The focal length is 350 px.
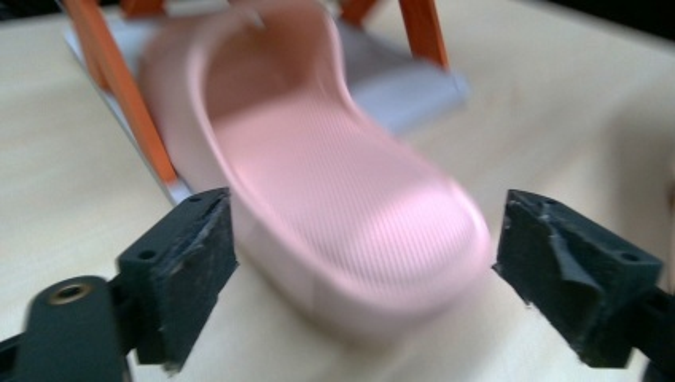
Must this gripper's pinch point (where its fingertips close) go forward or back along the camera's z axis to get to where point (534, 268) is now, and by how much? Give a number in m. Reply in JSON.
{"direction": "back", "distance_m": 0.031}

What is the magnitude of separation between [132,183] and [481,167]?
0.703 feet

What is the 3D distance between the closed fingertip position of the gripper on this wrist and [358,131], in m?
0.097

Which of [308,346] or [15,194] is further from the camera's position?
[15,194]

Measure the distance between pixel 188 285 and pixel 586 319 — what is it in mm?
79

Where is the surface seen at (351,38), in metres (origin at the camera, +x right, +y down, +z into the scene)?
(0.013, -0.145, 0.327)

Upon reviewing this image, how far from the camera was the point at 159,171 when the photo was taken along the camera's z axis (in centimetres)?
17.5

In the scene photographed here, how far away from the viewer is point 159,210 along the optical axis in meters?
0.184

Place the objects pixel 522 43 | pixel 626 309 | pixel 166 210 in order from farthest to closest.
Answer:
pixel 522 43 > pixel 166 210 > pixel 626 309

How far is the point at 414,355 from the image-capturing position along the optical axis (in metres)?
0.142

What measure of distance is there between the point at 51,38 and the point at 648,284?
43.0 centimetres

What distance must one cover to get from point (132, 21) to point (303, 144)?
0.254 meters

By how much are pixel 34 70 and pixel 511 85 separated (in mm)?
400

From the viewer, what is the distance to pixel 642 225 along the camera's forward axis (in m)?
0.201

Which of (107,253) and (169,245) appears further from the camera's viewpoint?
(107,253)

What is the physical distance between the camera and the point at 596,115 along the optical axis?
28.4 cm

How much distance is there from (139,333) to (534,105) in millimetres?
316

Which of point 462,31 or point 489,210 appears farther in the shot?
point 462,31

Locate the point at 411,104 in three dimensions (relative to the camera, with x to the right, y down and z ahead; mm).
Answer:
(55, -64, 255)

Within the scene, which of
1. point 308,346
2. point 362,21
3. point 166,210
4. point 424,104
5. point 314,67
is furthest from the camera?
point 362,21

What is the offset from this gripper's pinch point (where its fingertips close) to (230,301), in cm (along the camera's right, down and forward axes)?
(-5.7, 4.1, 3.9)

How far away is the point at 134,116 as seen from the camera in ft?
0.553

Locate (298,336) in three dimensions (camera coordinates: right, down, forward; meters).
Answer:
(-0.016, 0.061, 0.144)

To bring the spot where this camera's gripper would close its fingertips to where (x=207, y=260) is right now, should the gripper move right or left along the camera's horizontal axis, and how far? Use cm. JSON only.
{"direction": "left", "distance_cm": 3.9}

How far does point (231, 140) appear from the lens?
0.627 feet

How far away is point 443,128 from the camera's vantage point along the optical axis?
25.6 centimetres

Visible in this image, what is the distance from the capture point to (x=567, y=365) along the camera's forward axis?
0.471 ft
